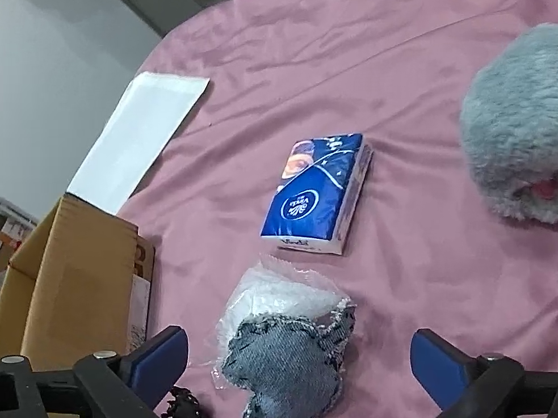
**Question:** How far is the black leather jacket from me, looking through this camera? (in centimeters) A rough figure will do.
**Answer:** I can't spot any black leather jacket.

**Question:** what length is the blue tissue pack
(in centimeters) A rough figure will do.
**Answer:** 7 centimeters

